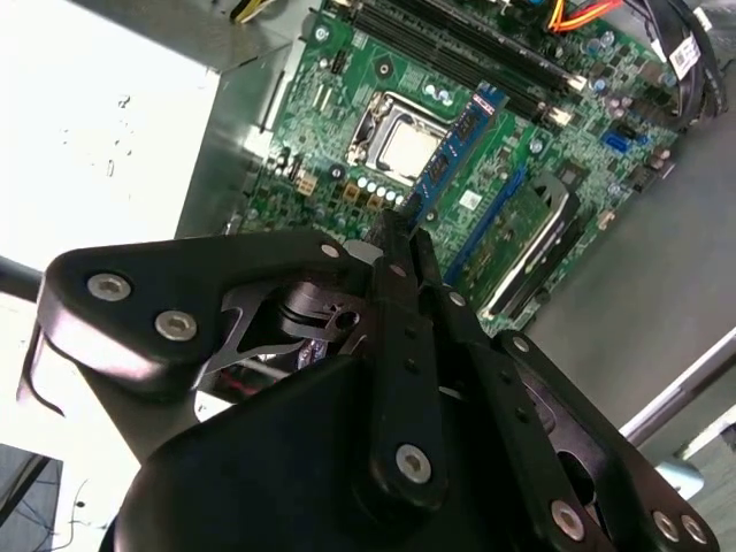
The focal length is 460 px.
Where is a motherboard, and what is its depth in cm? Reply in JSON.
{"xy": [389, 74], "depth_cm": 28.8}
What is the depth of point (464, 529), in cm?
6.8
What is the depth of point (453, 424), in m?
0.088
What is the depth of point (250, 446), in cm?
6.4
